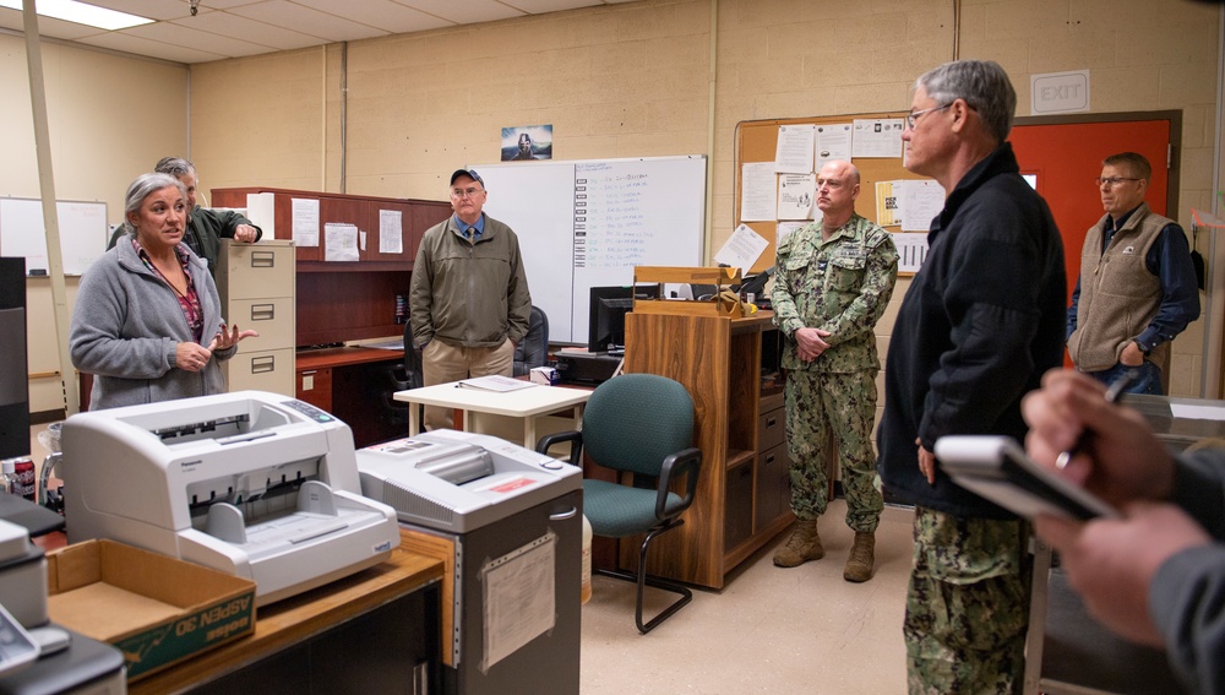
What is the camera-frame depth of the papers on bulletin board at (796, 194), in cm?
474.6
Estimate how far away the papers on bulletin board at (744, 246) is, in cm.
492.2
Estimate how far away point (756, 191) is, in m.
4.844
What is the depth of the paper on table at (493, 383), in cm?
364.8
